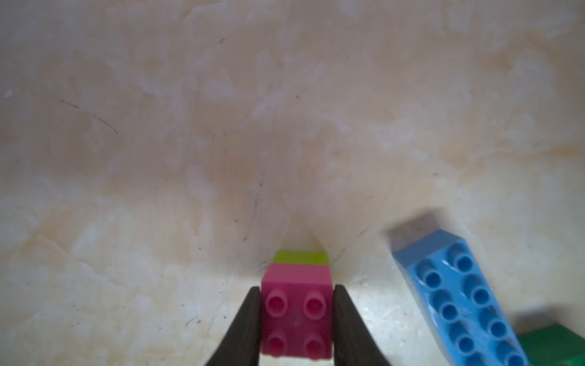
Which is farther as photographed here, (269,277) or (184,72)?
(184,72)

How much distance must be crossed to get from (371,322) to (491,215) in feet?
0.291

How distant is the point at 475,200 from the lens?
115 mm

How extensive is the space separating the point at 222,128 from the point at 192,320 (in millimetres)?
116

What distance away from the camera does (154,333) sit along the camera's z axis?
134 millimetres

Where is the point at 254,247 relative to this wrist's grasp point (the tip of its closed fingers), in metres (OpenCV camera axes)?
(-0.025, -0.012, 0.031)

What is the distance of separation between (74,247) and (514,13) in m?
0.297

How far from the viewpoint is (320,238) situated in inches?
4.85

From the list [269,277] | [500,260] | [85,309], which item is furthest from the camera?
[85,309]

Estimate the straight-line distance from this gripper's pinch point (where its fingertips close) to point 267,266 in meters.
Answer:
0.036

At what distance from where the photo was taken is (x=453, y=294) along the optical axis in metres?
0.101

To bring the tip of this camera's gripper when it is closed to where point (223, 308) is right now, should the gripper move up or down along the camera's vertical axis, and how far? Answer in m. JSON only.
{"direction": "down", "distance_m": 0.025}

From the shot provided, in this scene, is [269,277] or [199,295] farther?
[199,295]

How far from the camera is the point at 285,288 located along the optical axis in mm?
88

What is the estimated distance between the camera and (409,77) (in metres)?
0.116

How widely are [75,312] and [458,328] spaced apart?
23.2 centimetres

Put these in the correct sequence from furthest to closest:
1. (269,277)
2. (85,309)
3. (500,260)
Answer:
(85,309) > (500,260) > (269,277)

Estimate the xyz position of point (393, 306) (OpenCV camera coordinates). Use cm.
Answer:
(5.7, 6.9, 12.1)

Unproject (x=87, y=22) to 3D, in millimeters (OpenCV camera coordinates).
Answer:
(-134, -96, 132)

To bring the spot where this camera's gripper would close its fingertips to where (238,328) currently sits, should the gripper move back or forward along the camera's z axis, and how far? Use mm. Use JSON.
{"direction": "back", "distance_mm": 25}

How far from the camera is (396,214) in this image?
119 millimetres

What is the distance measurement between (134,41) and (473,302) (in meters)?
0.234

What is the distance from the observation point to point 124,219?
0.439 feet

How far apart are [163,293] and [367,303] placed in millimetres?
129

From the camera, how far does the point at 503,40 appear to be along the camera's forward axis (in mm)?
112

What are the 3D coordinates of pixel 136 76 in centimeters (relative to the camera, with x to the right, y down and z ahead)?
(-10.1, -6.2, 13.0)
